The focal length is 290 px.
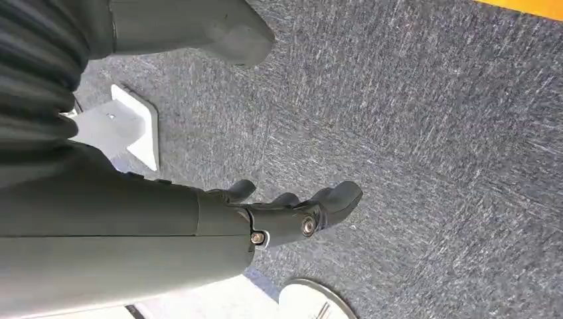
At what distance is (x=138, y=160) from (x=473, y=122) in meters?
1.377

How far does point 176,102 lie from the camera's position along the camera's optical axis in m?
1.053

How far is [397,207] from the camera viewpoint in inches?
27.59

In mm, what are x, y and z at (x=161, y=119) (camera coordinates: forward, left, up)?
(1153, 483, 167)

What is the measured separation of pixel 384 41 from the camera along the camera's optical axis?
0.570 meters

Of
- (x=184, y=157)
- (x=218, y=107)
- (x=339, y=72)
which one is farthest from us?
(x=184, y=157)

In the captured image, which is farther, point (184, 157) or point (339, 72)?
point (184, 157)

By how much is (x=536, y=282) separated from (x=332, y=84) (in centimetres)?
59.7

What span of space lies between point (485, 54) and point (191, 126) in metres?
0.890

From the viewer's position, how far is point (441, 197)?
62.8cm

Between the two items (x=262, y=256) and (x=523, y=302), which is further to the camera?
(x=262, y=256)

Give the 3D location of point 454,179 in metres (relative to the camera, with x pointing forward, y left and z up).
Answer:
(0.598, -0.362, -0.038)

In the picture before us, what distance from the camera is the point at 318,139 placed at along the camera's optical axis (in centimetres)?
75.7

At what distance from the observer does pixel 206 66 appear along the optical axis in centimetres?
88.8

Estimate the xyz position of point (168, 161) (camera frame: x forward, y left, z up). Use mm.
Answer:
(1248, 491, -2)

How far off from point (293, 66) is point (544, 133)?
0.513 meters

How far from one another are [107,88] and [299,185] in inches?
41.45

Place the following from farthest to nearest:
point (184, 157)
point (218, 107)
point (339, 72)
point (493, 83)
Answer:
1. point (184, 157)
2. point (218, 107)
3. point (339, 72)
4. point (493, 83)

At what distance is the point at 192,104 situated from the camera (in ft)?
3.290

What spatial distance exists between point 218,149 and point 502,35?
0.818 meters

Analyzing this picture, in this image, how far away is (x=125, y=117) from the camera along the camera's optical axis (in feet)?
3.831

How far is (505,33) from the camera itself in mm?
462
